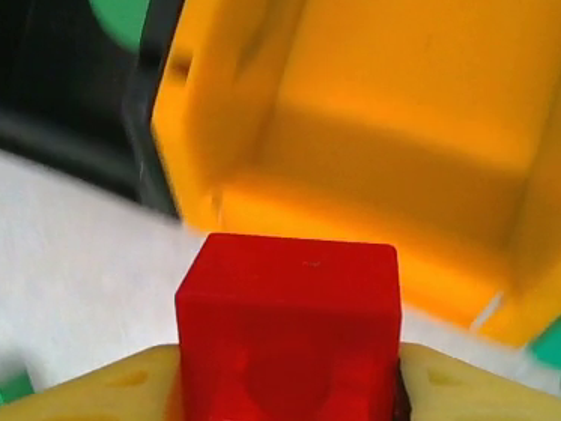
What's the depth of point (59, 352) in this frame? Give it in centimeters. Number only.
27.5

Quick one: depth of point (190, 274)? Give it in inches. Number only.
3.4

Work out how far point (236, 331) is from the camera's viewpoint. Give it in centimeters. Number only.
8.4

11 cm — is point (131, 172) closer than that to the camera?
No

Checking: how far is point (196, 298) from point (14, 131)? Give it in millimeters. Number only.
165

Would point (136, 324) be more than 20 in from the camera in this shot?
No

